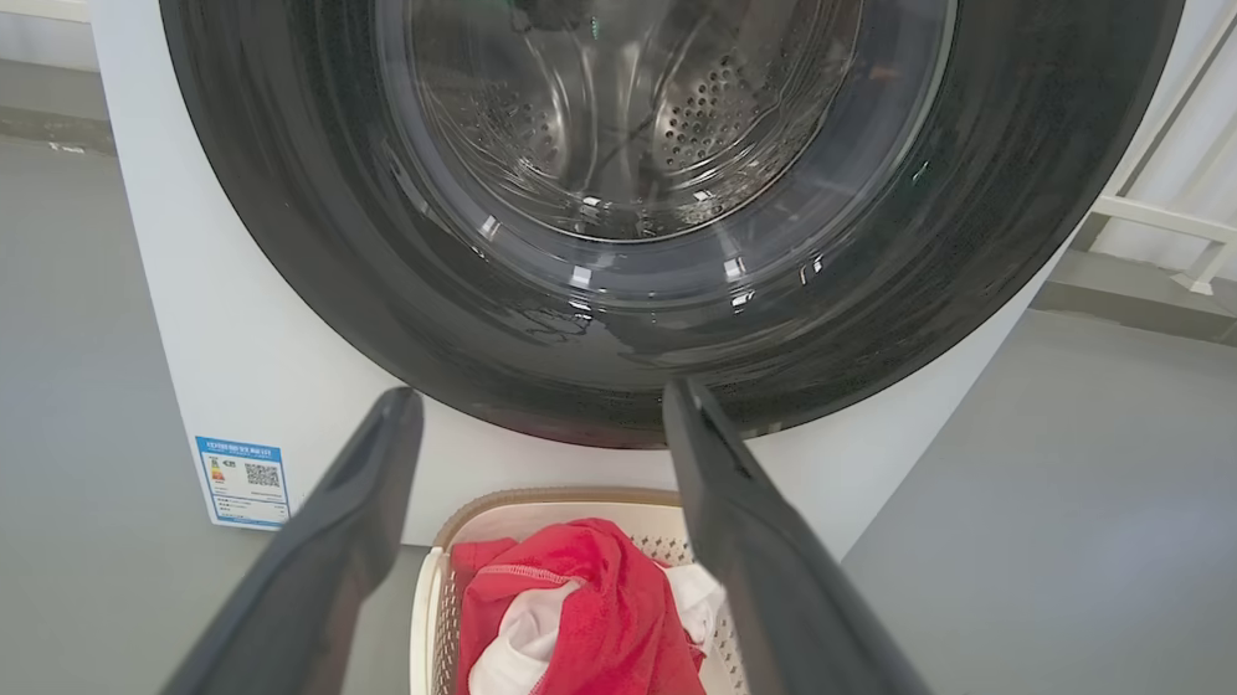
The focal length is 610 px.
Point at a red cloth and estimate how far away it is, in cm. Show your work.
Location: (626, 665)
Edges: (460, 636), (686, 636)
Size in the image = 686 - 460 = 226 px
True size ≈ 14.9 cm
Distance = focal length × true size / size in the image = 610 × 14.9 / 226 = 40.2 cm
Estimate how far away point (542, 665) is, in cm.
35.0
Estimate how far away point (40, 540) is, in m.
0.484
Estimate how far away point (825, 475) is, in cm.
49.1
